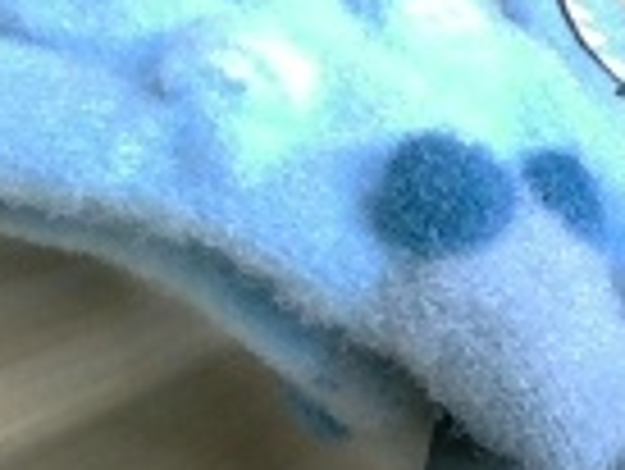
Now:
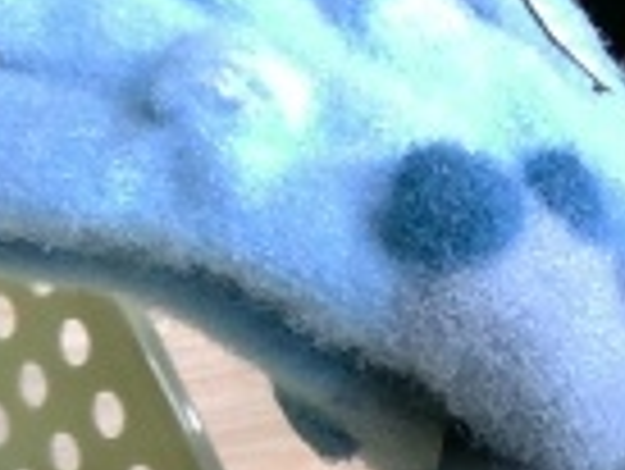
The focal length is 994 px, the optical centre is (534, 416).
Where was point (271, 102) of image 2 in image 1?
moved
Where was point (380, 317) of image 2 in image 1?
moved
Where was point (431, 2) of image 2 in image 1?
moved
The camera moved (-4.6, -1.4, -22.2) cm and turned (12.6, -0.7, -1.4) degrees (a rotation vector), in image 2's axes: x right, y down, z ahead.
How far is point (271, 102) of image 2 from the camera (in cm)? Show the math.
Match in image 1: it moved, so can't triangulate
Depth ≈ 8.2 cm
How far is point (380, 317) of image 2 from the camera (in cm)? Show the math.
Match in image 1: it moved, so can't triangulate
Depth ≈ 8.0 cm
